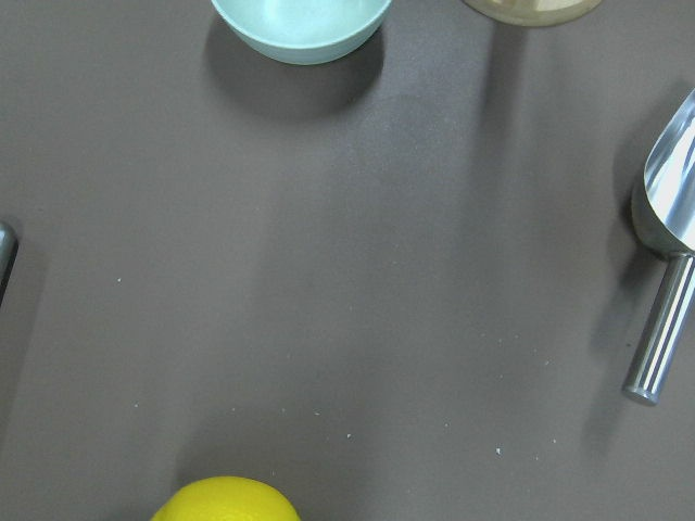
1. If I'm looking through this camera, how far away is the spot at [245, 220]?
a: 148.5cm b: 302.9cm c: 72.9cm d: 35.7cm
d: 35.7cm
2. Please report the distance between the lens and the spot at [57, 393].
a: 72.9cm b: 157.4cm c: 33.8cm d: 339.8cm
c: 33.8cm
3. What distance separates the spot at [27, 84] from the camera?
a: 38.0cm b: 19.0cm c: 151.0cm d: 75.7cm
a: 38.0cm
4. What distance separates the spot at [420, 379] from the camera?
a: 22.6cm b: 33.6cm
b: 33.6cm
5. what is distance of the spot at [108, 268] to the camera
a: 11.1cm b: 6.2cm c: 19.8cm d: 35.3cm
d: 35.3cm
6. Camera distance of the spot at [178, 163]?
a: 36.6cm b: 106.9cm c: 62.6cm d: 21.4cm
a: 36.6cm
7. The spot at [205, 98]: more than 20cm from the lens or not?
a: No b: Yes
b: Yes
